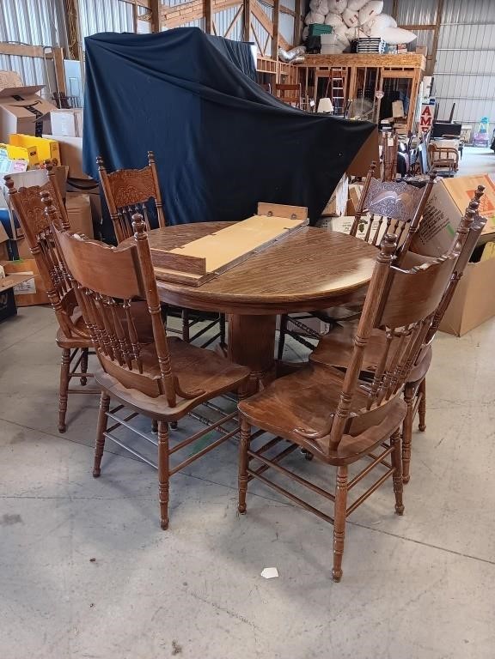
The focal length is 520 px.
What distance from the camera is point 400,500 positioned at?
6.26 ft

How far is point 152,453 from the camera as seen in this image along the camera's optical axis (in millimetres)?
2248

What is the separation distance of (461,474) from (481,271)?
5.31 feet

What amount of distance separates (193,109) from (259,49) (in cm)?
846

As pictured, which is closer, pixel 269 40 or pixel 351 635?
pixel 351 635

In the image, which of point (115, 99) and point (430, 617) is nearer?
point (430, 617)

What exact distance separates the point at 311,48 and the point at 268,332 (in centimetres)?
1228

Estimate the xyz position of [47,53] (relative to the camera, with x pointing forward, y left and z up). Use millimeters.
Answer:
(5211, 2018, 2790)

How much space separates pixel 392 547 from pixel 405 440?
0.40m

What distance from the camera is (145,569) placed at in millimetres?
1674

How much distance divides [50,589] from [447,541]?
1.33 m

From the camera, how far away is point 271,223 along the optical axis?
8.46 ft

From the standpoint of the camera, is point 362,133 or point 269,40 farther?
point 269,40

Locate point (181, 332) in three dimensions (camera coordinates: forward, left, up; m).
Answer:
(3.04, 0.39, -0.02)

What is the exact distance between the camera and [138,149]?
341 cm

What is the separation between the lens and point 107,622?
59.1 inches

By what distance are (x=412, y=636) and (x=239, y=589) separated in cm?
52

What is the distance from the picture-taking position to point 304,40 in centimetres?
1283

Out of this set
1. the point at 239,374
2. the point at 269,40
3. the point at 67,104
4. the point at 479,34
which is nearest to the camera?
the point at 239,374

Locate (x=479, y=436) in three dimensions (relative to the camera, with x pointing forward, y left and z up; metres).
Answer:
(2.37, -1.07, -0.49)

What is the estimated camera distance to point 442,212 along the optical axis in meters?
3.27

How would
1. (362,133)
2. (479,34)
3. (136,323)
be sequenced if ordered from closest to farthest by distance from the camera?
(136,323) < (362,133) < (479,34)

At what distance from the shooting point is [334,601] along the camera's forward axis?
5.19ft
